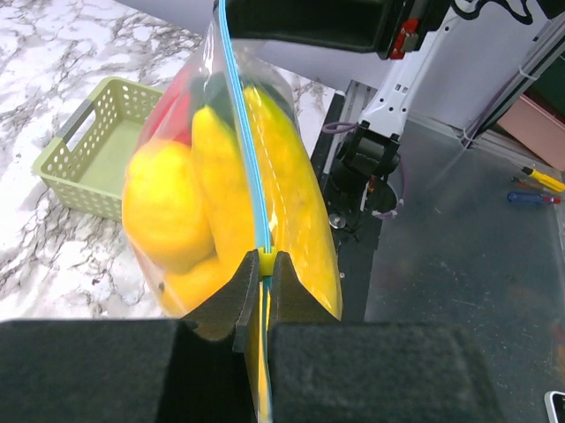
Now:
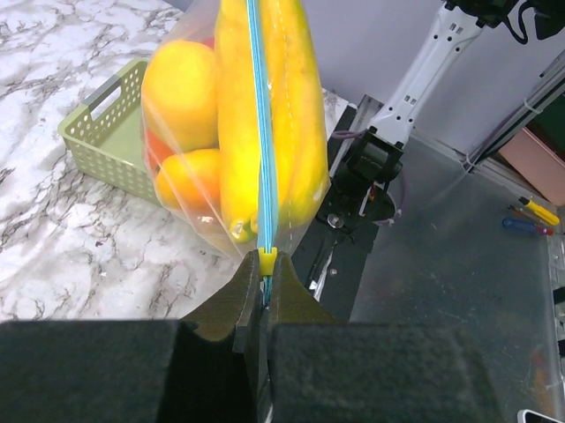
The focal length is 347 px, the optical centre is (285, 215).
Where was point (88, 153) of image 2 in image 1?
[70, 189]
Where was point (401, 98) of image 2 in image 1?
[391, 87]
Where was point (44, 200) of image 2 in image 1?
[32, 243]
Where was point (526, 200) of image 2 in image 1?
[529, 170]
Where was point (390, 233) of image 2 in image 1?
[394, 226]
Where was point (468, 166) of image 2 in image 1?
[466, 142]
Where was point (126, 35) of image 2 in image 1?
[94, 50]
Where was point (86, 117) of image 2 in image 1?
[62, 150]
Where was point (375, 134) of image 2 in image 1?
[368, 128]
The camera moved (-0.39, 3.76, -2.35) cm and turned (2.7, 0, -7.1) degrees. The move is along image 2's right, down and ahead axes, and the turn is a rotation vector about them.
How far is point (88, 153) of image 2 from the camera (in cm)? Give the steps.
In image 1: (70, 189)
Lens distortion: small
Corrected for the turn = (70, 189) rotated by (-2.7, 0, 7.1) degrees = (75, 179)
Parallax in y = 179 - 153 = 26 px
Pixels from centre = 179 - 215 = -36 px
Depth = (focal length * move down - pixels from centre * move ahead) / parallax = (347 * 3.76 - (-36) * (-2.35)) / 26 = (1304.72 - 84.6) / 26 = 1220.12 / 26 = 46.9 cm
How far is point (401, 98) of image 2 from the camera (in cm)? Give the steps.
In image 1: (391, 87)
Lens distortion: small
Corrected for the turn = (391, 87) rotated by (-2.7, 0, 7.1) degrees = (403, 119)
Parallax in y = 119 - 98 = 21 px
Pixels from centre = 119 - 215 = -96 px
Depth = (focal length * move down - pixels from centre * move ahead) / parallax = (347 * 3.76 - (-96) * (-2.35)) / 21 = (1304.72 - 225.6) / 21 = 1079.12 / 21 = 51.4 cm
